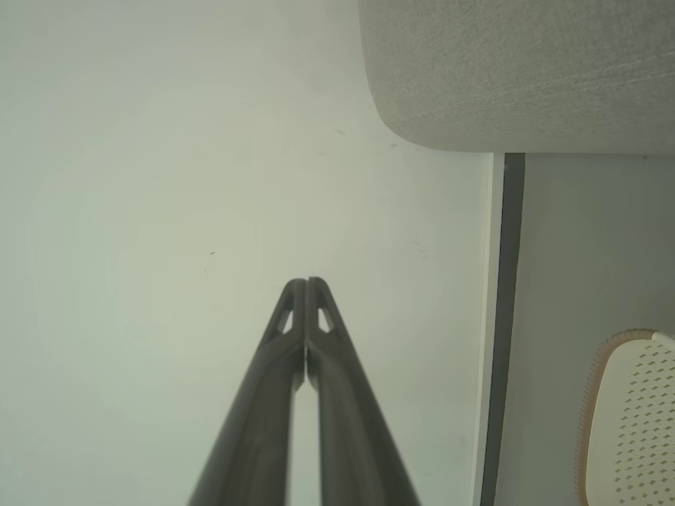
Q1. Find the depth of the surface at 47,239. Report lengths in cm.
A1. About 52.3 centimetres

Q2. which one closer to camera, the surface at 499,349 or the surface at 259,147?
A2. The surface at 259,147

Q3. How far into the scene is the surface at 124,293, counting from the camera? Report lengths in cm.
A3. About 57.5 centimetres

